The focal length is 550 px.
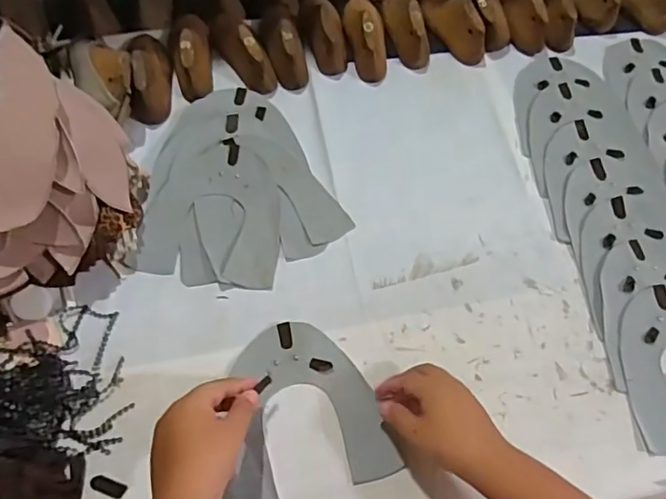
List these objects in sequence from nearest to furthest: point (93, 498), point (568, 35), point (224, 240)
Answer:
point (93, 498), point (224, 240), point (568, 35)

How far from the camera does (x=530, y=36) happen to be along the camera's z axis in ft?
2.408

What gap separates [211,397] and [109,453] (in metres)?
0.133

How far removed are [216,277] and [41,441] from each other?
214 mm

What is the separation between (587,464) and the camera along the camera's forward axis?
0.474 meters

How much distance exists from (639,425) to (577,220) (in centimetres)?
23.5

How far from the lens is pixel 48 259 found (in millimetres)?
529

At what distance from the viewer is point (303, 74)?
71.2cm

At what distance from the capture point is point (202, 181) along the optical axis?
24.72 inches

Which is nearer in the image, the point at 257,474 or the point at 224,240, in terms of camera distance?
the point at 257,474

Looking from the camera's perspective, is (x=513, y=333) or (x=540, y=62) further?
(x=540, y=62)

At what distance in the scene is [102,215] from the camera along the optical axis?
1.802ft

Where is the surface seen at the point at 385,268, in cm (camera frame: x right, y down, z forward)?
(5.7, 2.2, 58.1)

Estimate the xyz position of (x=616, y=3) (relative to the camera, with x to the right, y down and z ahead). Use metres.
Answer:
(0.385, -0.332, 0.740)

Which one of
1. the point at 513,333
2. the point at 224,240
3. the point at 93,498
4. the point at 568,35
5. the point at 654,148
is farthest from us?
the point at 568,35

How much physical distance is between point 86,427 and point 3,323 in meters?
0.139

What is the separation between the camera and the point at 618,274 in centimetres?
57.0

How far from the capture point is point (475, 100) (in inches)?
27.32

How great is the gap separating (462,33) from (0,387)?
0.654 m

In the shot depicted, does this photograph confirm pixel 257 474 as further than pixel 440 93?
No

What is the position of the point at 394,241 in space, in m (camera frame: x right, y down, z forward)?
(0.068, -0.008, 0.597)

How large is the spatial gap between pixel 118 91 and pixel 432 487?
51.4 cm

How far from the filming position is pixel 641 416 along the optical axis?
1.609 ft
